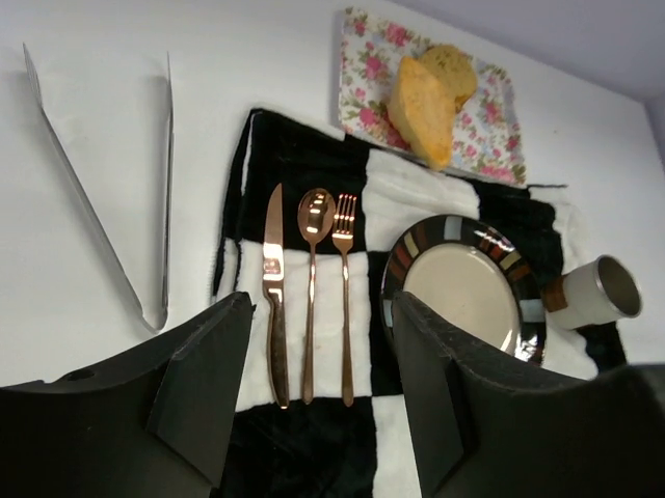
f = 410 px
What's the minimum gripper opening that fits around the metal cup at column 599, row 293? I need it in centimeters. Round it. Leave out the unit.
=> 7
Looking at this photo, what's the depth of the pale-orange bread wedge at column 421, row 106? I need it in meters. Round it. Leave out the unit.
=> 0.49
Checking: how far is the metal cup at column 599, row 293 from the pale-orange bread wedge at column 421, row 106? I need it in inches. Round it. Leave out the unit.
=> 12
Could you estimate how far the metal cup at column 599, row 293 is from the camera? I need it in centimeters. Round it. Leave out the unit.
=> 45
